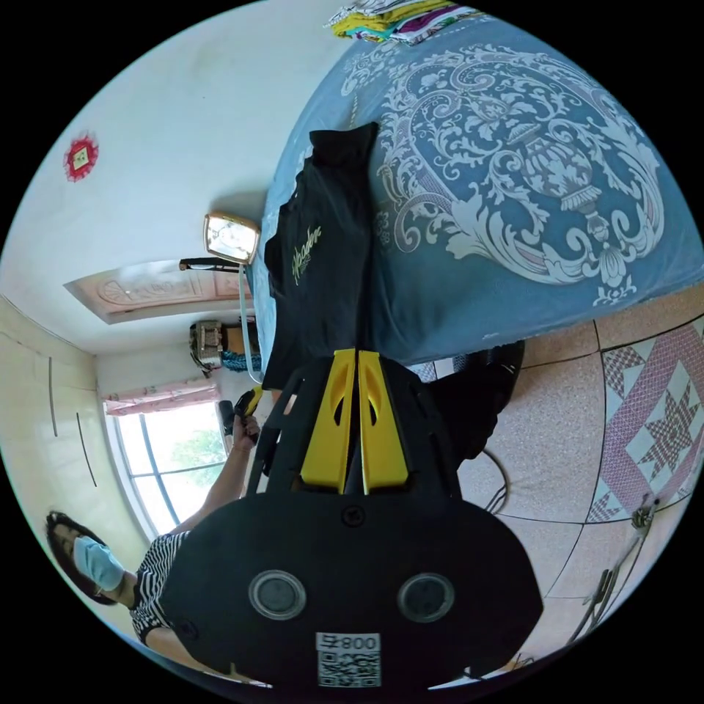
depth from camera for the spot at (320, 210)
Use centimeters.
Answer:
Around 36.0 cm.
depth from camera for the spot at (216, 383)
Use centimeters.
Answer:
Around 255.7 cm.
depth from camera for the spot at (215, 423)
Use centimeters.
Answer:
Around 270.2 cm.
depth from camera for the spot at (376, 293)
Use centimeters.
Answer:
Around 25.8 cm.
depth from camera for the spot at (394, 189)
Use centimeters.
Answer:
Around 20.6 cm.
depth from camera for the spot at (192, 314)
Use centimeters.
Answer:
Around 180.4 cm.
